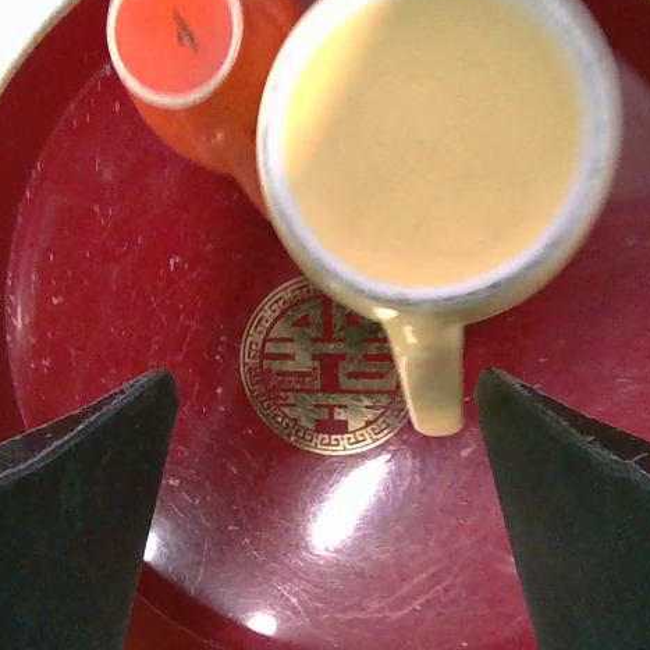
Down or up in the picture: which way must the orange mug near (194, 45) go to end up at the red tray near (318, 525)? Down.
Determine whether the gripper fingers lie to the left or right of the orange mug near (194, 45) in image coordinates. Right.
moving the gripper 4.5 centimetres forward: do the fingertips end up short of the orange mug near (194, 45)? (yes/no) Yes.
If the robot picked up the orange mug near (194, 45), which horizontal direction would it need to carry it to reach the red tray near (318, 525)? Right.
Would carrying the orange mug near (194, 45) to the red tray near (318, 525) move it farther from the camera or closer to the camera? Farther.
